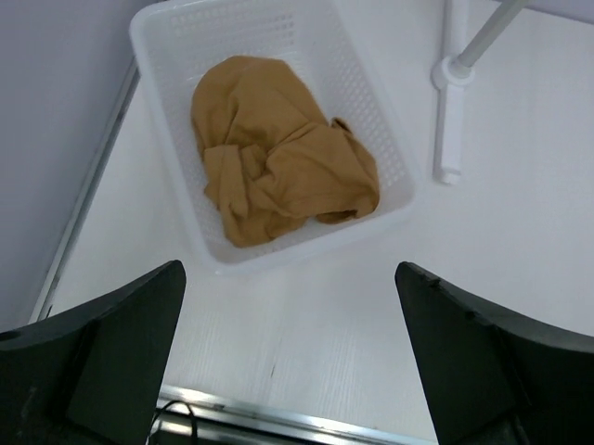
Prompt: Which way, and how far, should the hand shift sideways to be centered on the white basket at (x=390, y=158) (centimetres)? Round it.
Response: right: 11 centimetres

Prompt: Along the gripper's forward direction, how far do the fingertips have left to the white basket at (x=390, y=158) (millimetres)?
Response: 262 millimetres

